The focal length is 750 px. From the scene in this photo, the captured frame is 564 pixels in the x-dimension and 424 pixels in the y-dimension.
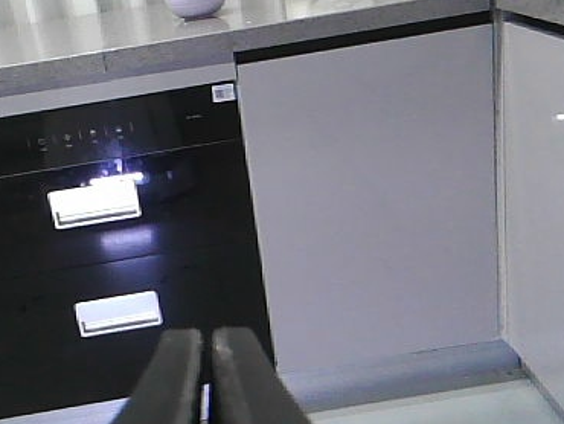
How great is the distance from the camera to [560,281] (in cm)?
137.6

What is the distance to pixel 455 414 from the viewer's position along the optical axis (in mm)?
1642

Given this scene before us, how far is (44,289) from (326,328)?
57.5 centimetres

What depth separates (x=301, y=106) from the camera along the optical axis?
4.573ft

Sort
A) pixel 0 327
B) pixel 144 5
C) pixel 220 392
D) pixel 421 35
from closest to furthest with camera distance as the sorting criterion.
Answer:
pixel 220 392, pixel 421 35, pixel 0 327, pixel 144 5

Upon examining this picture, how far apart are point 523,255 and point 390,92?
40.6 cm

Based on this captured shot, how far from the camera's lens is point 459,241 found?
5.206 ft

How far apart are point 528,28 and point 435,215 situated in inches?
16.70

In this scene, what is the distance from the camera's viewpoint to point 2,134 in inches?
52.66

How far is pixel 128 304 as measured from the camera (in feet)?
4.940

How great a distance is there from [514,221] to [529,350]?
264mm

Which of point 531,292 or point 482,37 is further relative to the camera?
point 531,292

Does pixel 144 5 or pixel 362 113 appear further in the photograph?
pixel 144 5

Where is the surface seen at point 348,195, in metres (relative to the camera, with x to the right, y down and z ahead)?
(0.128, -0.031, 1.509)

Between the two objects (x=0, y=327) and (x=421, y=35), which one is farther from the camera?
(x=0, y=327)

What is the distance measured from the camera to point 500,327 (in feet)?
5.468

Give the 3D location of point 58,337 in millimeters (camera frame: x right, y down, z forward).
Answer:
(-448, 254, 1511)

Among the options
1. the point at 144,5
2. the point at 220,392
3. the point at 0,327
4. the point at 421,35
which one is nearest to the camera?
the point at 220,392

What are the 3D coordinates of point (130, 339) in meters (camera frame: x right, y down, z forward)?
(-0.307, 0.260, 1.537)

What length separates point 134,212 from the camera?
56.39 inches

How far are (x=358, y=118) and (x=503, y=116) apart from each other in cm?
25.5

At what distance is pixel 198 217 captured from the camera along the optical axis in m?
1.455

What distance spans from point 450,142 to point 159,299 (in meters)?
0.635
